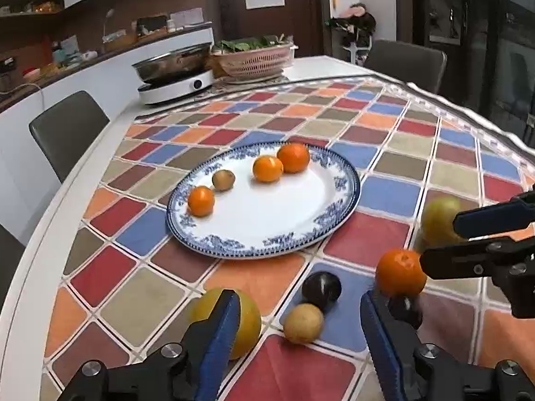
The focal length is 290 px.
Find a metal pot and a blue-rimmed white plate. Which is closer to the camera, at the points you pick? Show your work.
Metal pot: at (174, 65), depth ≈ 67.0 cm
Blue-rimmed white plate: at (275, 210), depth ≈ 29.9 cm
Comparison: 29.9 < 67.0
Closer to the camera: blue-rimmed white plate
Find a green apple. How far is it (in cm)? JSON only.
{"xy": [438, 220], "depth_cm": 22.0}
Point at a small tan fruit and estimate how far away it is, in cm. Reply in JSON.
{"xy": [303, 323], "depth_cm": 17.9}
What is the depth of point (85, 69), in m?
1.276
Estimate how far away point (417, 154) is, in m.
0.383
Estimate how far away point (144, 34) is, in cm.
147.9
